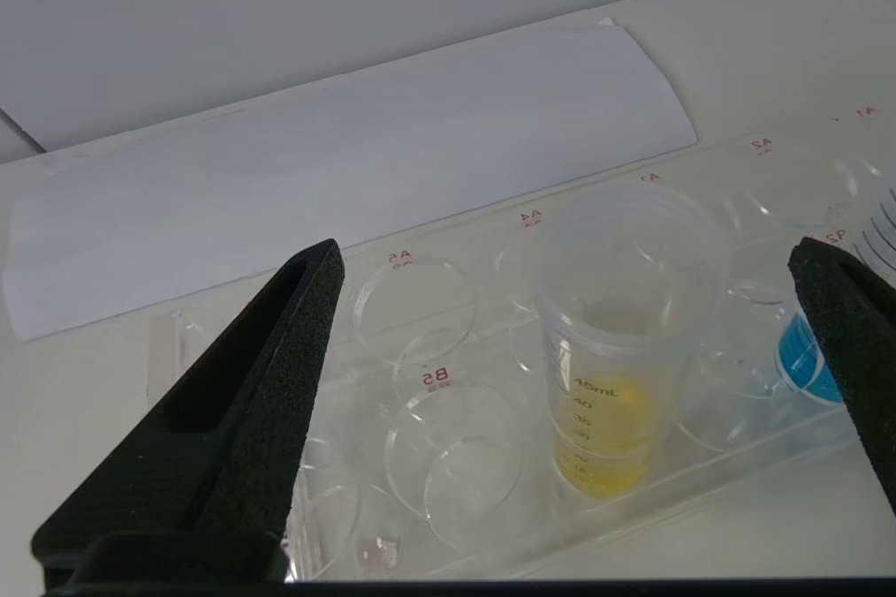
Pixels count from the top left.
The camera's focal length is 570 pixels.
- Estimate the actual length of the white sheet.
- ~12.4 inches
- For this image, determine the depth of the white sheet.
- ~10.5 inches
